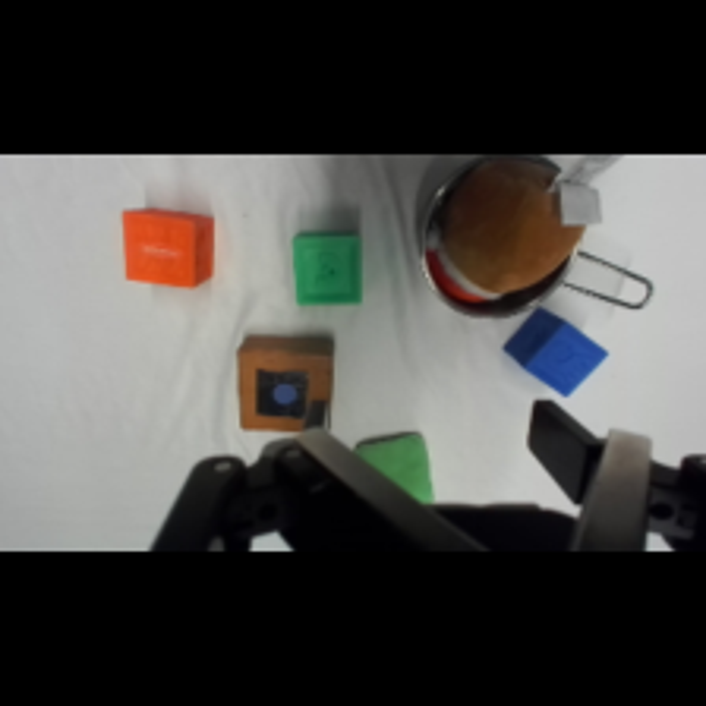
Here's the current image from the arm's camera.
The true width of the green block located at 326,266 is 5.3 centimeters.
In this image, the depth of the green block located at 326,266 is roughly 32.2 centimeters.
